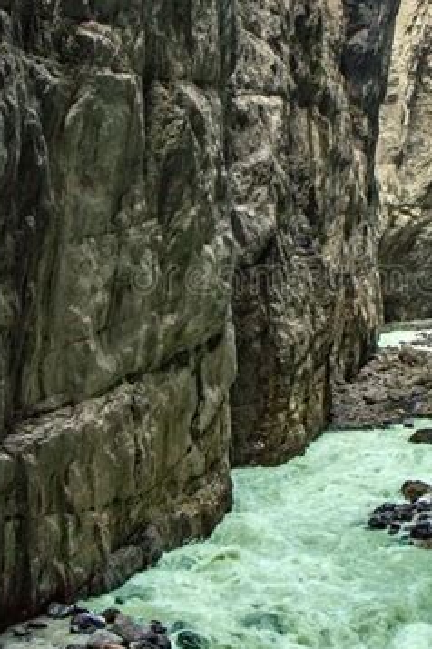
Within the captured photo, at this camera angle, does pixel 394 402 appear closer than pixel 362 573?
No

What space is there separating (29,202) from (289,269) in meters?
11.0

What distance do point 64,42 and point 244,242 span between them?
8398 mm

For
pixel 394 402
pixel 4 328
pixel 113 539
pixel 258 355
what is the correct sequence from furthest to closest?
1. pixel 394 402
2. pixel 258 355
3. pixel 113 539
4. pixel 4 328

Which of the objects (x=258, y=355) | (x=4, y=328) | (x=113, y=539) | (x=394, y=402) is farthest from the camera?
(x=394, y=402)

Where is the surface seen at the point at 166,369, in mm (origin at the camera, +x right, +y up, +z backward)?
(-742, -674, -14391)

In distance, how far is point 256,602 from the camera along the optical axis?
1237 centimetres

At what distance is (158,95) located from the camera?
1354 centimetres

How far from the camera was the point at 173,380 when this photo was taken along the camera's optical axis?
47.7ft

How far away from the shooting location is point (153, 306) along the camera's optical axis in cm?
1369

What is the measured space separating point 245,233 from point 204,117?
5292 mm

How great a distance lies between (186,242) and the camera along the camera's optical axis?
14275 millimetres

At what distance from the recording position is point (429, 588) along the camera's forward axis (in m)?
12.9

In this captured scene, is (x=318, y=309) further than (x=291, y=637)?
Yes

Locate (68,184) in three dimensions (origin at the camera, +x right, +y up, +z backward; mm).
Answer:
(-1843, 1757, -11866)

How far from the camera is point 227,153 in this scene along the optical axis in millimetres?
18985

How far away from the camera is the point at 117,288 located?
42.5 feet

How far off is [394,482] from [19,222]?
10.5 metres

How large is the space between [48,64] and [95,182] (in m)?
1.63

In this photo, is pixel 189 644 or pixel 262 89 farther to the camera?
pixel 262 89

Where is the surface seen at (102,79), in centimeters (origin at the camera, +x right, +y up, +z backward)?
(-145, 314, -1202)

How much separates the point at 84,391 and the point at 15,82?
4.08 metres

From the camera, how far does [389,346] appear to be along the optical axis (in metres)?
37.0
